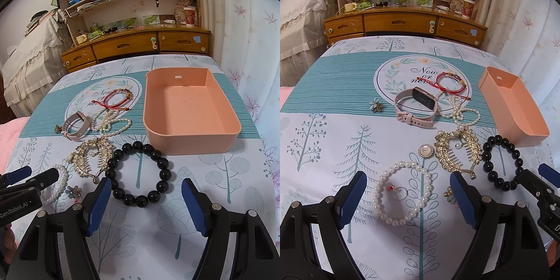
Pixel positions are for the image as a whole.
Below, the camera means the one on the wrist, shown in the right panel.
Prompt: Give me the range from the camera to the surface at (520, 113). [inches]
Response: 9.8

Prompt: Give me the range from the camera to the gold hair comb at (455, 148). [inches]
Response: 7.2

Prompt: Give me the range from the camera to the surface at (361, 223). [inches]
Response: 4.8

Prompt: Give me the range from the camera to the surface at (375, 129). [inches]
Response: 7.1

